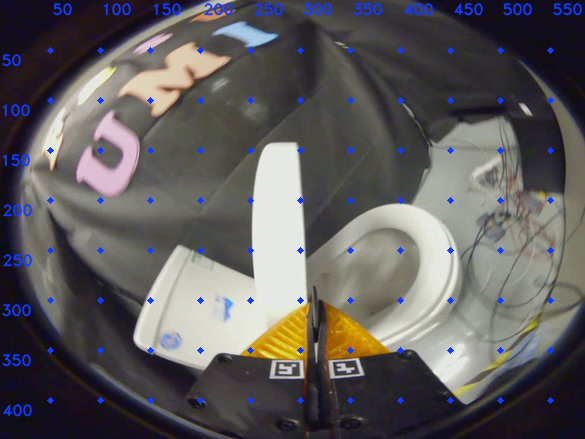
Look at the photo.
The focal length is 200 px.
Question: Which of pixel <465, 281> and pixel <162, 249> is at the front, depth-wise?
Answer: Pixel <465, 281>.

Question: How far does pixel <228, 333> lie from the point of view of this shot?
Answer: About 324 millimeters.

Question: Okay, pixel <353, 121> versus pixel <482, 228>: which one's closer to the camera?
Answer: Pixel <482, 228>.

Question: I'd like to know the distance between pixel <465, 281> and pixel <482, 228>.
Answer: About 224 millimeters.

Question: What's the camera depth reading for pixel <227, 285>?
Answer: About 444 millimeters.

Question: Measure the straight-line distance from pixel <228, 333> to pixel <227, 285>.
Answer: About 145 millimeters.

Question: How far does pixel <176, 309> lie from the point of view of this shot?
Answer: About 297 millimeters.

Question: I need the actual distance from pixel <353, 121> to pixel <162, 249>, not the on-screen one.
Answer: About 917 millimeters.

